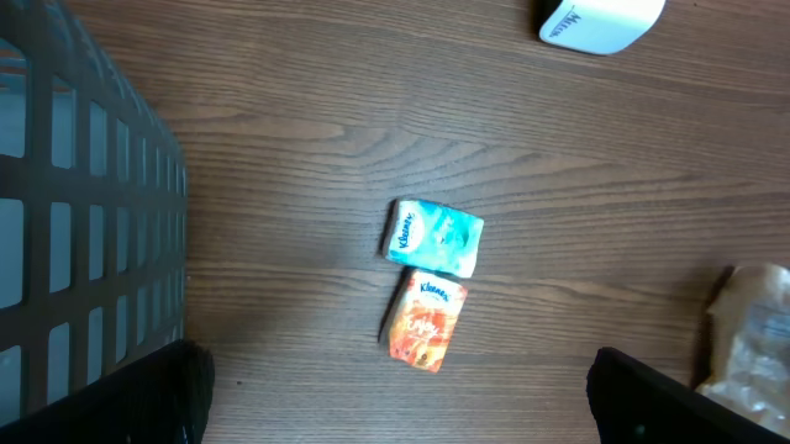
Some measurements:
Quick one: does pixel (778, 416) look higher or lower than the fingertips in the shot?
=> lower
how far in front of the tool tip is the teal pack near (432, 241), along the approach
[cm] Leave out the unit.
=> 21.7
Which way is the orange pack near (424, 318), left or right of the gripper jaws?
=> right
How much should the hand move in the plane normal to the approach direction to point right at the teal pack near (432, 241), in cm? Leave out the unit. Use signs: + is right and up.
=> [2.9, -8.5]
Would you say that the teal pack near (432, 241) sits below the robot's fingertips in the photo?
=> no
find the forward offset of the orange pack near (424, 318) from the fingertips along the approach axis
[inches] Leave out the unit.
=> 7.5
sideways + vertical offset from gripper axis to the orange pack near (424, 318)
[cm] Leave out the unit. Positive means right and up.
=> [2.2, -14.3]
